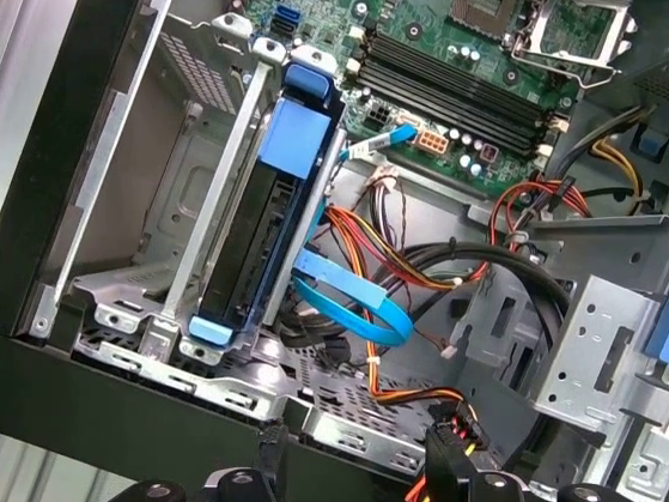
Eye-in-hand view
The z-distance from the camera to pixel (628, 233) is 0.237 m.
The range from the camera to pixel (272, 245) is 0.194 m.
Measured from the camera, pixel (243, 235) is 0.192 m away.
